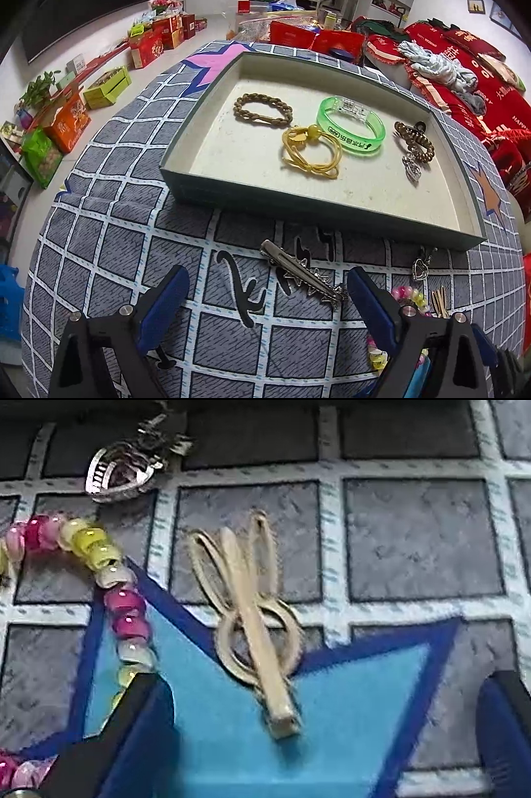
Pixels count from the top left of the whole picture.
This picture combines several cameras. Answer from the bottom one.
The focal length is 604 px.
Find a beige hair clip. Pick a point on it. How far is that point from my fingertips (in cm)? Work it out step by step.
Where the fingertips would meet: pixel (327, 700), depth ≈ 12.9 cm
Beige hair clip: pixel (249, 620), depth ≈ 13.4 cm
Ahead = object depth - fingertip depth = 13.4 - 12.9 = 0.5 cm
Right of the fingertips ≈ -1.7 cm
Down from the fingertips ≈ -1.7 cm
Total distance = √(ahead² + right² + down²) = √(0.5² + (-1.7)² + (-1.7)²) = 2.5 cm
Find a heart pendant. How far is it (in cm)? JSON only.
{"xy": [128, 467], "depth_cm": 15.7}
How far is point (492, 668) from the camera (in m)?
0.129
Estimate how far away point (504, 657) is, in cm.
13.0
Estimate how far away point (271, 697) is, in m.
0.121
